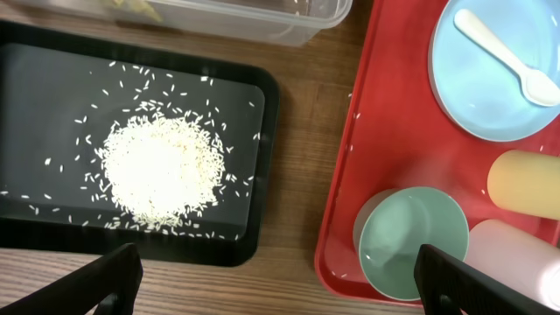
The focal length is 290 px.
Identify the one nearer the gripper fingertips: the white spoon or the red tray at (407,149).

The red tray

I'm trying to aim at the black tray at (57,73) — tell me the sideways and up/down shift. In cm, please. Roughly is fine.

Left by 21 centimetres and up by 3 centimetres

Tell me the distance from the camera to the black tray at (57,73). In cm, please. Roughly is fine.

26 centimetres

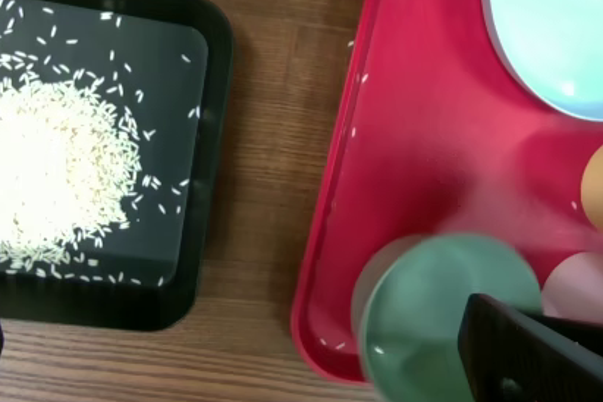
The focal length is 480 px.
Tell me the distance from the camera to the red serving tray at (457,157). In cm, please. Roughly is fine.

32 centimetres

